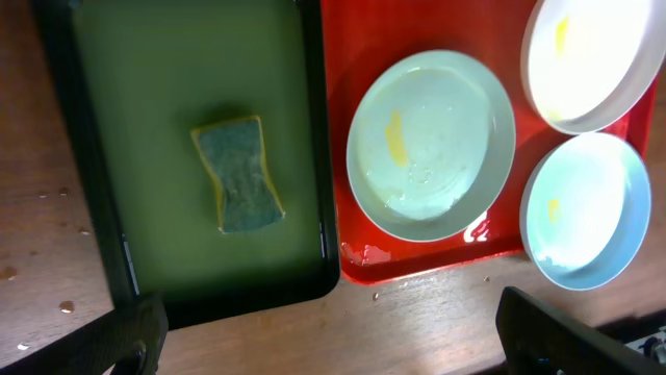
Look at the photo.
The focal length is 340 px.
Assuming camera axes x forward, y right, z down, what's the position vector of the sponge with respect to the gripper fingertips, in cm?

(17.6, -8.4, -7.2)

